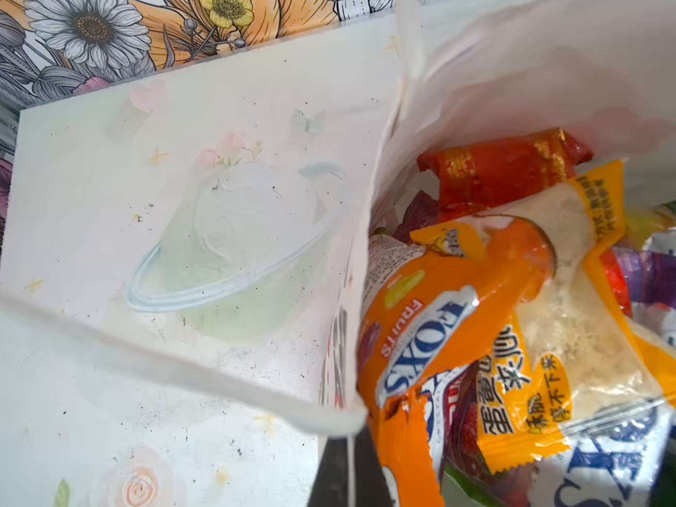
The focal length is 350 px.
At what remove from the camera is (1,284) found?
1.407 ft

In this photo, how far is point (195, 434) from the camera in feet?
1.136

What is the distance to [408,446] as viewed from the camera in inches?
4.58

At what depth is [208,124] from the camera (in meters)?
0.448

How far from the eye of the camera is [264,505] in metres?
0.319

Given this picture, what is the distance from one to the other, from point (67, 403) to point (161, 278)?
14.9cm

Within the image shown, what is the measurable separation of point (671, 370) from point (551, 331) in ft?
0.125

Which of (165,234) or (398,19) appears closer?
(165,234)

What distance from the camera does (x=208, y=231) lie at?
0.406 meters

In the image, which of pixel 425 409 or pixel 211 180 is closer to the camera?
pixel 425 409

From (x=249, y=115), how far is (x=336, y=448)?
42.7 centimetres

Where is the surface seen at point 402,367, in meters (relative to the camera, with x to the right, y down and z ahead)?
(0.020, 0.032, 0.104)

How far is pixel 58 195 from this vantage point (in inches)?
17.82

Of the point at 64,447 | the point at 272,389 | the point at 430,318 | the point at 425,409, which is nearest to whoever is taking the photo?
the point at 430,318

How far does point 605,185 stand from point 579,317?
43 millimetres

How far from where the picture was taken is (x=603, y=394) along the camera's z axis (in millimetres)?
116

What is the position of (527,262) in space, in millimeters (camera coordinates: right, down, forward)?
(63, 3, 112)

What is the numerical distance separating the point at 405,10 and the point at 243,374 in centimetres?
46.1

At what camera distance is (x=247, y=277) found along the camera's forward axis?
38.3cm

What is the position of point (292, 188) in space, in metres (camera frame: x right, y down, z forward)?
(-0.052, -0.071, 0.405)

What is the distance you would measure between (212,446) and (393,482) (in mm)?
288

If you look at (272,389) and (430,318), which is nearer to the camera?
(430,318)

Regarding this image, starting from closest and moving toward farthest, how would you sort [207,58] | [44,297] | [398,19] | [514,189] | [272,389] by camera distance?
[514,189] → [272,389] → [44,297] → [398,19] → [207,58]
